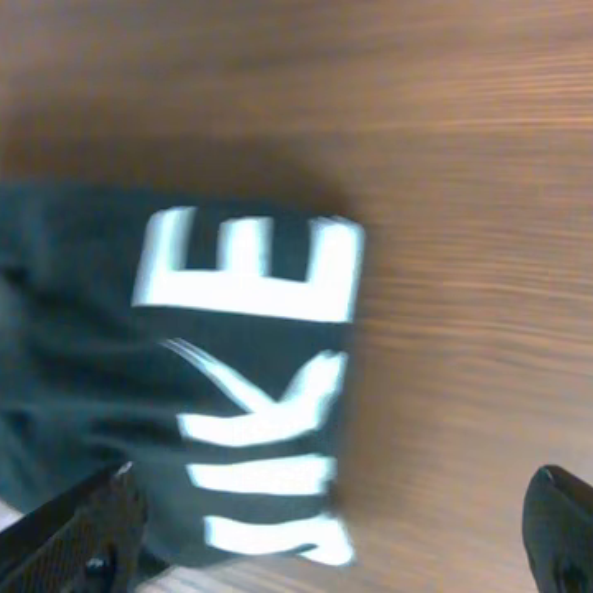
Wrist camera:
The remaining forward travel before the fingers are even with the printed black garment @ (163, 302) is 11.8 cm.
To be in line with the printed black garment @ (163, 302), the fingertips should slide 6.7 cm left.
